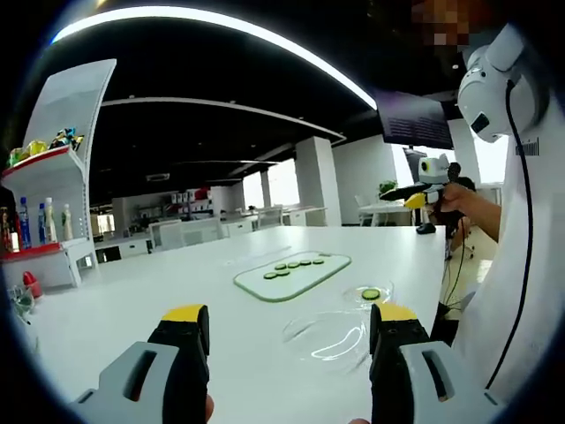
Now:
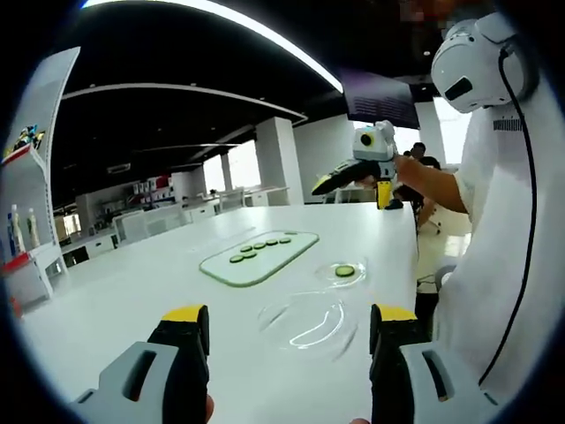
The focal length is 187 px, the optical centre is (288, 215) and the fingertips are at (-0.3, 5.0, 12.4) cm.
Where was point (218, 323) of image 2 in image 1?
[242, 332]
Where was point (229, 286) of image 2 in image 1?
[260, 300]
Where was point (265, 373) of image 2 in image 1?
[282, 379]
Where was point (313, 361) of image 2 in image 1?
[330, 373]
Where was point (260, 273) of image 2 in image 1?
[291, 290]
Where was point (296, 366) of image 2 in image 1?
[313, 377]
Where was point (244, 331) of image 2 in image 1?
[268, 341]
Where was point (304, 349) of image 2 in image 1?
[323, 361]
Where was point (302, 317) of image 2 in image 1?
[325, 333]
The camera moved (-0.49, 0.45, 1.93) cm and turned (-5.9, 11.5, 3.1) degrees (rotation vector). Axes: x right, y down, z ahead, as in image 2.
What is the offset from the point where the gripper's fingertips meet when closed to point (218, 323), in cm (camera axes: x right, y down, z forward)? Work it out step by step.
Match in image 1: (242, 332)
Lens distortion: too large to triangulate
Estimated depth ≈ 21.0 cm
Right of the camera ≈ -9.4 cm
Down from the camera ≈ 14.6 cm
Offset = (right, down, depth) - fingertips = (-9.4, 14.6, 21.0) - (-0.3, 5.0, 12.4) = (-9.1, 9.6, 8.6) cm
Between the fingers? no
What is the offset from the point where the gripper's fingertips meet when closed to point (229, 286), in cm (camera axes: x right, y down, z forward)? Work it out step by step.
Match in image 1: (260, 300)
Lens distortion: small
Without the rotation = (260, 300) rotated by (5.9, -11.5, -3.1) degrees = (226, 284)
Shift in x = 226 - 229 = -3 px, too small to triangulate
Estimated depth ≈ 30.8 cm
Right of the camera ≈ -10.6 cm
Down from the camera ≈ 12.8 cm
Offset = (right, down, depth) - fingertips = (-10.6, 12.8, 30.8) - (-0.3, 5.0, 12.4) = (-10.3, 7.8, 18.4) cm
Between the fingers? no
